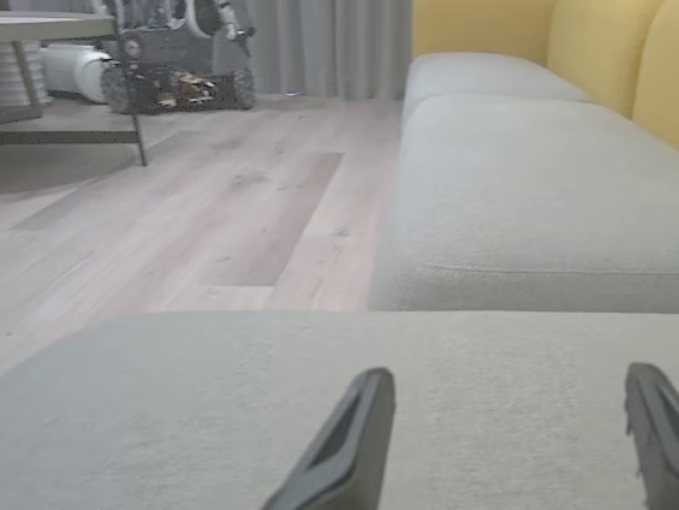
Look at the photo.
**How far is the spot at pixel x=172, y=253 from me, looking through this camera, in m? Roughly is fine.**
about 1.6 metres

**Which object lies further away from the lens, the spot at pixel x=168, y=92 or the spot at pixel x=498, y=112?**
the spot at pixel x=168, y=92

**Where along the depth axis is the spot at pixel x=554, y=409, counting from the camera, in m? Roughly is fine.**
about 0.3 metres

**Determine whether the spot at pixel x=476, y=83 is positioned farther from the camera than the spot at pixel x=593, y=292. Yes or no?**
yes

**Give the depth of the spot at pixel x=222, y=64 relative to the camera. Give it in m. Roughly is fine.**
about 3.4 metres

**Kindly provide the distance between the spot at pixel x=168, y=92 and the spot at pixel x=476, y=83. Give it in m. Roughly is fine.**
about 1.8 metres

